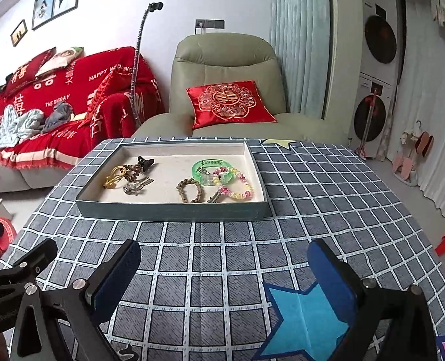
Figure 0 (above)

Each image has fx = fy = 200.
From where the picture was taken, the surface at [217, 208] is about 25.3 cm away.
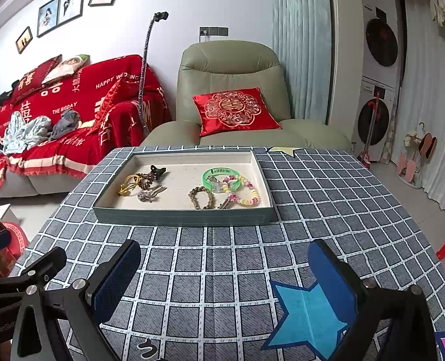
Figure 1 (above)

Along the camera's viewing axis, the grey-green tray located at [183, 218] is 28.0 cm out.
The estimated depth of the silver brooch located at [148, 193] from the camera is 34.4 cm.
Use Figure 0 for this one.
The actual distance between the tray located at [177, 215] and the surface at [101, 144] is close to 39.5 cm.
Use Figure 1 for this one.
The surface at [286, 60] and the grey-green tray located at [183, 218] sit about 150.1 cm from each other.
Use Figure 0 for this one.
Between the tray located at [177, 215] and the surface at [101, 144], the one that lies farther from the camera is the surface at [101, 144].
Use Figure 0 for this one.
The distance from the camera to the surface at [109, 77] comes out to 85.5 cm.
